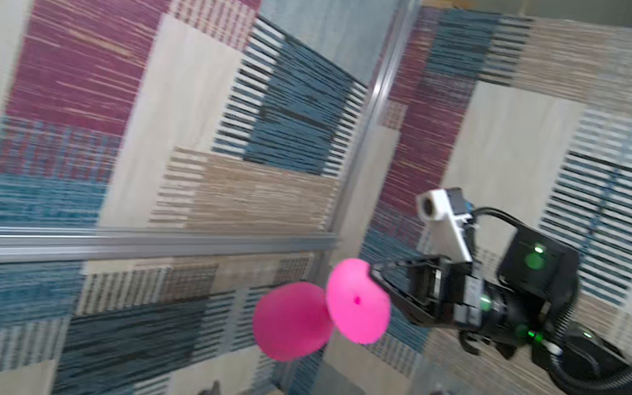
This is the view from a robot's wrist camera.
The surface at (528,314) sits 43.7 centimeters from the camera.
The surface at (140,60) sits 50.9 centimeters from the camera.
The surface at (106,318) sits 62.6 centimeters from the camera.
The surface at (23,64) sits 42.1 centimeters from the camera.
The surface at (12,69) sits 41.7 centimeters from the camera.
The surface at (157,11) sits 50.0 centimeters from the camera.
